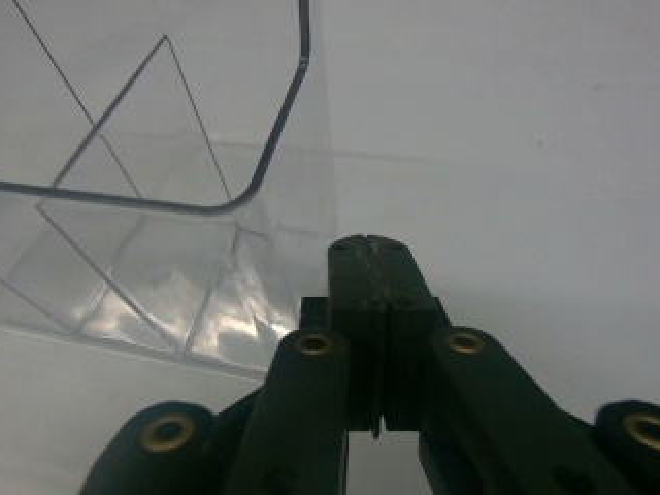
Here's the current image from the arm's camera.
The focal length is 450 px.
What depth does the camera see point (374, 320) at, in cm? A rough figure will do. I'd say 8 centimetres.
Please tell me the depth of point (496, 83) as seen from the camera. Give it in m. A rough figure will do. 0.23 metres from the camera.
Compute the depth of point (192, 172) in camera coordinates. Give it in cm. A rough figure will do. 21 centimetres or so.
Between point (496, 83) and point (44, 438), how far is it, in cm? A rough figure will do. About 25 centimetres.
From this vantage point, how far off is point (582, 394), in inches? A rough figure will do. Roughly 5 inches.
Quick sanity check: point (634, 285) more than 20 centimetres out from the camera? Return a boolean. False
